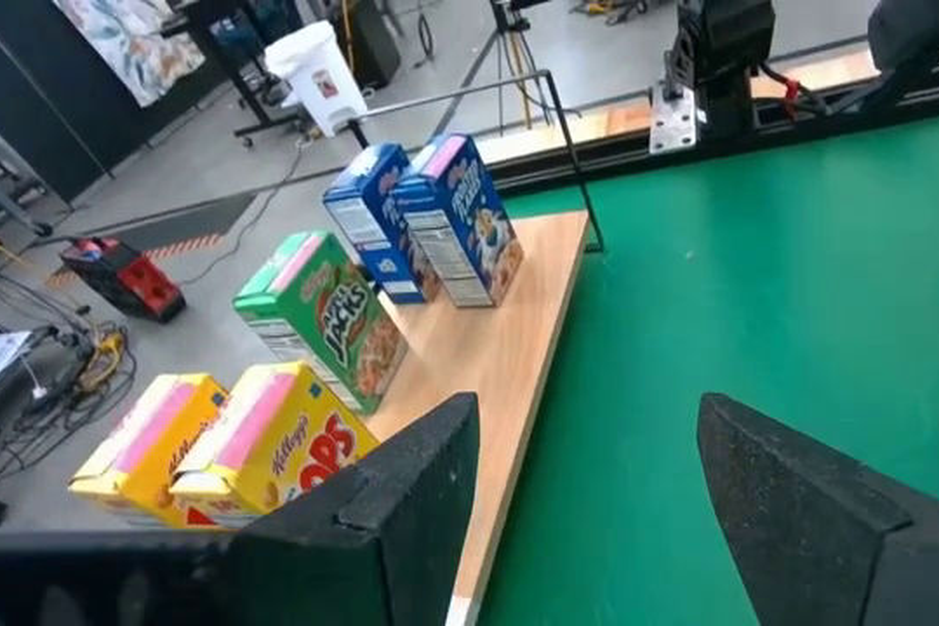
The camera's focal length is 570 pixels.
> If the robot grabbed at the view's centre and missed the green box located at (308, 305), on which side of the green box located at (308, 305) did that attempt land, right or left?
right
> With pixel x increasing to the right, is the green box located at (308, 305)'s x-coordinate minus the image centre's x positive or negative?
negative
